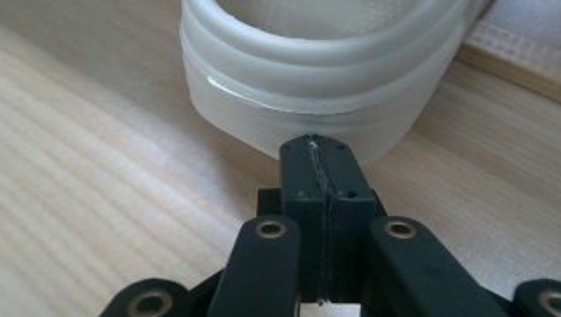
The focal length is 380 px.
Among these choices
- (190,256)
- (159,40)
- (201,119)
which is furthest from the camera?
(159,40)

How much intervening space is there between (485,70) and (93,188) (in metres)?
0.18

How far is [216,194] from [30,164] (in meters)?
0.08

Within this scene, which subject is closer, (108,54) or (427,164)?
(427,164)

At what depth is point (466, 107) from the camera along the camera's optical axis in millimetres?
163

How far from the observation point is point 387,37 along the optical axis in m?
0.09

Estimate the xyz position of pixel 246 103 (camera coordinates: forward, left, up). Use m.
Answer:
(0.109, 0.010, 0.016)

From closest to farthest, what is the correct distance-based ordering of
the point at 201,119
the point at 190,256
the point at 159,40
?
the point at 190,256, the point at 201,119, the point at 159,40

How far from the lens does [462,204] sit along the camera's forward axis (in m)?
0.14

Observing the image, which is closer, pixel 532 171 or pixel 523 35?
pixel 532 171

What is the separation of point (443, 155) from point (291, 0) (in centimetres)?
8.8

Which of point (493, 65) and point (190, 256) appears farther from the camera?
point (493, 65)

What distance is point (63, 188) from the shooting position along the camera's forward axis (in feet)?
0.48

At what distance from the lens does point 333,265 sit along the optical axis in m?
0.08

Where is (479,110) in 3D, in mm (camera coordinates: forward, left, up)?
(162, -86, 21)

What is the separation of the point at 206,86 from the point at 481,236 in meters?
0.11

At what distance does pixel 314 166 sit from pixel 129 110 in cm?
10.7

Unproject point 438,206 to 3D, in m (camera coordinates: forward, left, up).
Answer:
(0.143, -0.059, -0.018)

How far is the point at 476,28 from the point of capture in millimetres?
172

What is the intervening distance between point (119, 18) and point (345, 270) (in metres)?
0.17

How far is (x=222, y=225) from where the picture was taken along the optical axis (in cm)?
14.0

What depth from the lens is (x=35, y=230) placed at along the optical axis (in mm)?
140

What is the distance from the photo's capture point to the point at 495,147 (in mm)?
154
